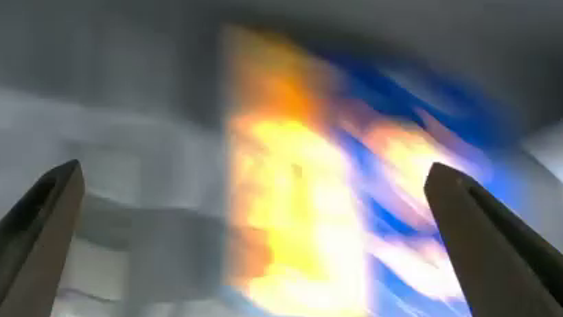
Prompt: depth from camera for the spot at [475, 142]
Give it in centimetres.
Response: 30.9 cm

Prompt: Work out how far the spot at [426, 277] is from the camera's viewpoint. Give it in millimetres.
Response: 259 mm

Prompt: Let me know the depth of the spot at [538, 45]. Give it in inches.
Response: 17.8 in

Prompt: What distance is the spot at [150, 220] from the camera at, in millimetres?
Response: 256 mm

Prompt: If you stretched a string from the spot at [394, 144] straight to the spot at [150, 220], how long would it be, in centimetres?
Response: 15.2 cm

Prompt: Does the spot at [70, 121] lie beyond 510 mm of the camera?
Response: no

